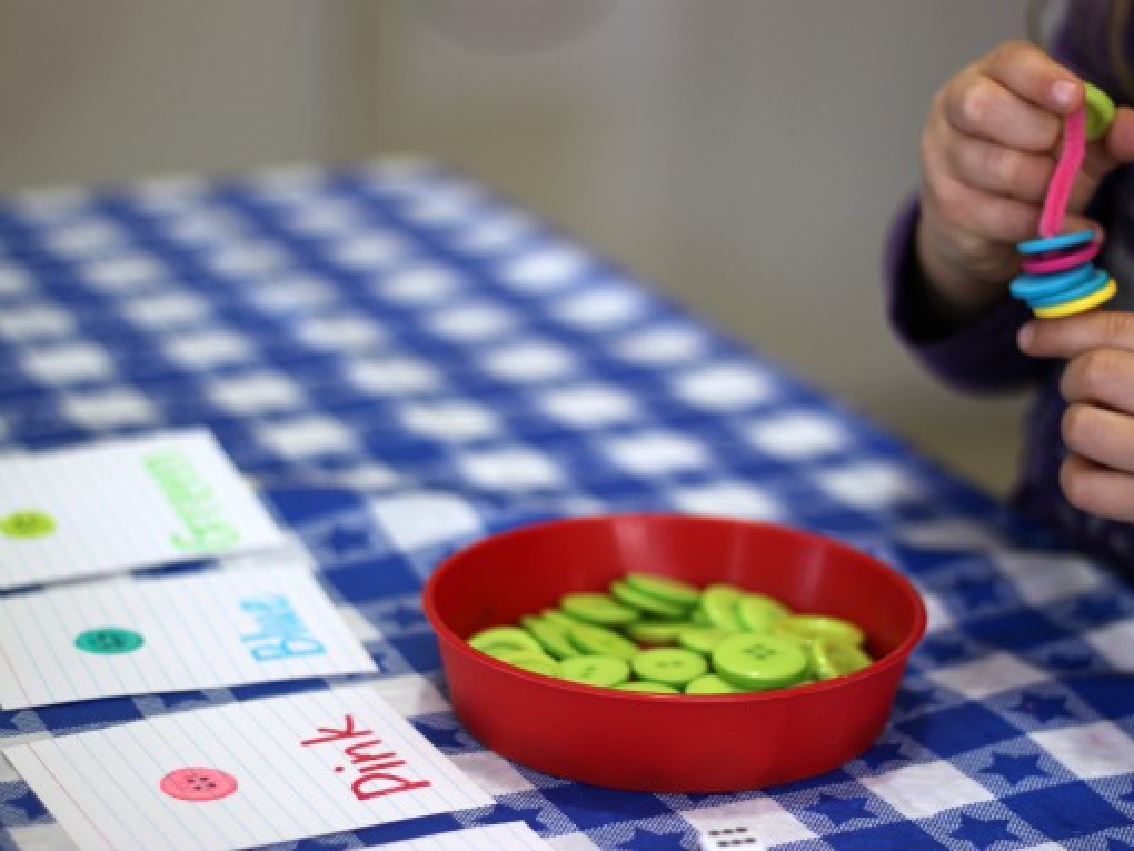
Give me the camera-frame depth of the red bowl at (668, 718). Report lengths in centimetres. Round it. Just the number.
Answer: 80
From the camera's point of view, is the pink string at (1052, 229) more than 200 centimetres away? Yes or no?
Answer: no
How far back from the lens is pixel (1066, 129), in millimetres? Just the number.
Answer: 902
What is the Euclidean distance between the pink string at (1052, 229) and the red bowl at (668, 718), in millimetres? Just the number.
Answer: 213
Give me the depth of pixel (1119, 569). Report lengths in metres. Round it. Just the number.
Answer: 1.01
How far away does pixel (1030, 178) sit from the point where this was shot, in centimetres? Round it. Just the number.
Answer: 92
